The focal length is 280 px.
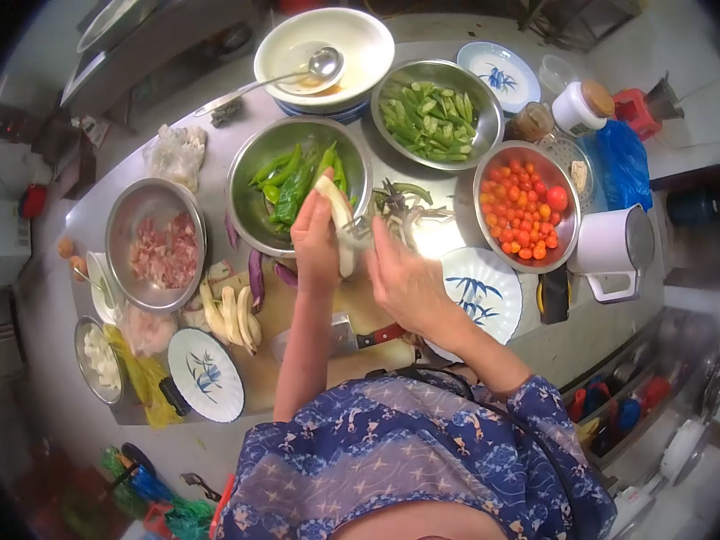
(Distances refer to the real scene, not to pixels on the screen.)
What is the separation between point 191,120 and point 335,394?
0.720 metres

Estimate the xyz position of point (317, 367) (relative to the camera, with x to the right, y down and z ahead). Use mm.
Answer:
(-62, 141, 381)

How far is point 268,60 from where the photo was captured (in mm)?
430

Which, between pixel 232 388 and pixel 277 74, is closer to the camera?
pixel 277 74

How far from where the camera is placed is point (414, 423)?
0.808 feet

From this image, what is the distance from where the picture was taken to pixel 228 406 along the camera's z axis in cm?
52.7

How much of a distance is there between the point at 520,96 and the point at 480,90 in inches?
4.81

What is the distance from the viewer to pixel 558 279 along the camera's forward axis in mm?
564

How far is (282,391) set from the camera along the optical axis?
1.216 ft

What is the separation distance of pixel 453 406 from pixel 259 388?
18.74 inches

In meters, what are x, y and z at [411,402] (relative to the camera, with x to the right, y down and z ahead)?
(0.057, 0.151, 0.286)

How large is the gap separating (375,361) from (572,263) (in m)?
0.524

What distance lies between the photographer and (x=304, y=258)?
34.4 centimetres

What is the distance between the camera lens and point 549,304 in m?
0.542

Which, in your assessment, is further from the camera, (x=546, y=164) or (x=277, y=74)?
(x=546, y=164)

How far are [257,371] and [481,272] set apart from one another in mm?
542

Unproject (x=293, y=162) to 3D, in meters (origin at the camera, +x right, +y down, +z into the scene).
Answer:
(-0.141, -0.227, 0.543)

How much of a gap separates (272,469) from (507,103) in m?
0.830

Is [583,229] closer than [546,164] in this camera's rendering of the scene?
Yes

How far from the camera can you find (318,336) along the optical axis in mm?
372

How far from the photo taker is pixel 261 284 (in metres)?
0.524
